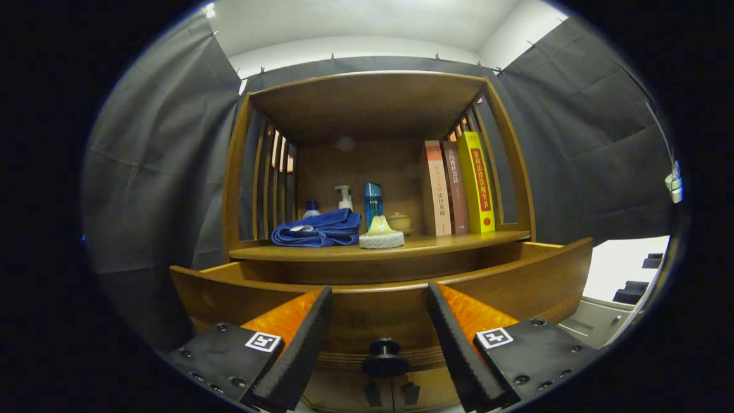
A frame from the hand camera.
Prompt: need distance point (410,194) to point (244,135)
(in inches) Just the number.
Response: 20.8

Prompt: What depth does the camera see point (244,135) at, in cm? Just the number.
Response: 36.9

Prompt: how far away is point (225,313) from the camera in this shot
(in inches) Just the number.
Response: 6.1

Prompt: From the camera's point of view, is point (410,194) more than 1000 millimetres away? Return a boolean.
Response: False

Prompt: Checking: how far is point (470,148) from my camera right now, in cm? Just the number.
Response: 44.3

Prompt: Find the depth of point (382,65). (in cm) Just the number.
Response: 108.9

